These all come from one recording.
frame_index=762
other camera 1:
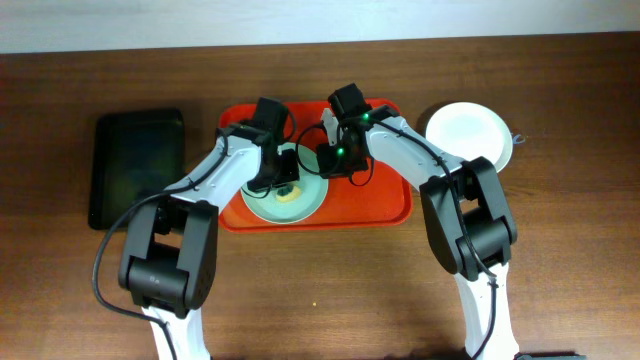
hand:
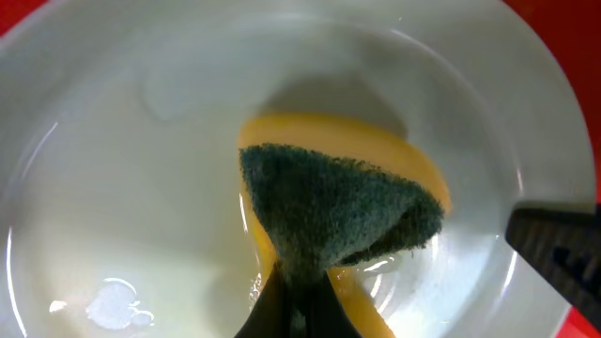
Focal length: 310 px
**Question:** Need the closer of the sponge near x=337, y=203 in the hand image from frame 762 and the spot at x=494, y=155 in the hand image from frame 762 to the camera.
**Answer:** The sponge near x=337, y=203 in the hand image from frame 762

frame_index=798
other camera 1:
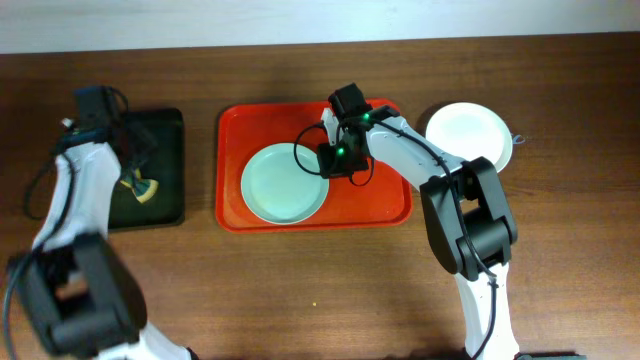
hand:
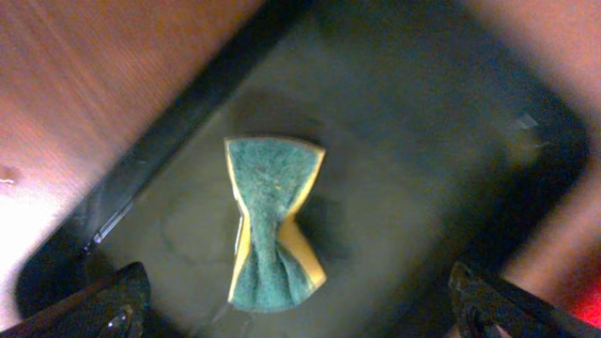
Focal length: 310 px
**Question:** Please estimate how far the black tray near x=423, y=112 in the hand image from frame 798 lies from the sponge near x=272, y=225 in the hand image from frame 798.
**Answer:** 11.9 centimeters

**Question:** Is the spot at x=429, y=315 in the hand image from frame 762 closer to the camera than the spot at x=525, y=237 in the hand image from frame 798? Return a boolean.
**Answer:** True

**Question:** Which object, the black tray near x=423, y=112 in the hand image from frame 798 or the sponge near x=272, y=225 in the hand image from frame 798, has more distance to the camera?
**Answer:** The black tray

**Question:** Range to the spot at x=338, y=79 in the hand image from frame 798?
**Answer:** 19.2 centimeters

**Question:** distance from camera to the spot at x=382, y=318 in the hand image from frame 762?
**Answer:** 11.7 centimeters

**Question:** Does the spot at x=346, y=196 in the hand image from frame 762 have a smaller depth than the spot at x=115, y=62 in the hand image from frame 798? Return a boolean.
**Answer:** True

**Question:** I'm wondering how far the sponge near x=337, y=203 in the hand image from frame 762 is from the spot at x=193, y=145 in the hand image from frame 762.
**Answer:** 4.3 centimeters

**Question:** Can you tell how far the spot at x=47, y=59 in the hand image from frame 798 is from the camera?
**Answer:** 18.6 centimeters

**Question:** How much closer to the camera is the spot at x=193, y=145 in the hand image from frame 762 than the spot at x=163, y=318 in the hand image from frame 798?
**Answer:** 9.9 centimeters

